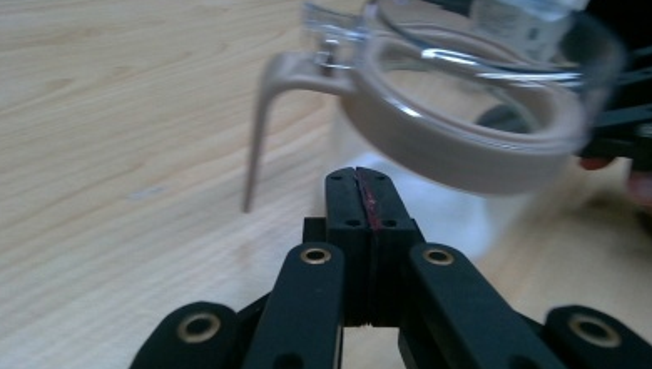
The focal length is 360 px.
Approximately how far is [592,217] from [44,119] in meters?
0.33

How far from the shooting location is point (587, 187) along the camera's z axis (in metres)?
0.25

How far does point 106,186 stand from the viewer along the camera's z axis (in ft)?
0.57

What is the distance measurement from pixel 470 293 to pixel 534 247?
16.5 cm

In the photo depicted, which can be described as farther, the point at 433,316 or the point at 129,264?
the point at 129,264

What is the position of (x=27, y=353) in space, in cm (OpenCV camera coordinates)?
(-10.0, 5.7, 12.0)

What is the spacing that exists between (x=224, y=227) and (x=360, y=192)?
9.3cm

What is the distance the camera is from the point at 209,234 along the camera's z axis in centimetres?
16.6

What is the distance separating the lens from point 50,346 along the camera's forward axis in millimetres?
122

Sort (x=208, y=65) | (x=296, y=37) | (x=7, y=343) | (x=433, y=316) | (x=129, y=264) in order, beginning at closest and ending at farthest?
1. (x=433, y=316)
2. (x=7, y=343)
3. (x=129, y=264)
4. (x=208, y=65)
5. (x=296, y=37)

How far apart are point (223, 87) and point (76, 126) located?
93 millimetres

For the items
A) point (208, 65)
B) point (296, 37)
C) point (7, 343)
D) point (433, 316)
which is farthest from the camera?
point (296, 37)

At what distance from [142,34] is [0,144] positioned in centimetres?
14.4

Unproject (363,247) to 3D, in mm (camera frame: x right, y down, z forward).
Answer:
(8, 14, 81)

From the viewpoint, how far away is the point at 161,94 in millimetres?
232

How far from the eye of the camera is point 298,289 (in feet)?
0.21

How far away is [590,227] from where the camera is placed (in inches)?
8.72

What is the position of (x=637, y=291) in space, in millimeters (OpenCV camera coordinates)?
(163, 56, 192)

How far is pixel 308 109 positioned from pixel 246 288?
0.14m

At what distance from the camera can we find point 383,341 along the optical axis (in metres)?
0.15

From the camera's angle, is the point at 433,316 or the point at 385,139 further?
the point at 385,139

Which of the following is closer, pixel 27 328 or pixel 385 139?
pixel 385 139

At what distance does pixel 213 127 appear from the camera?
0.717 ft
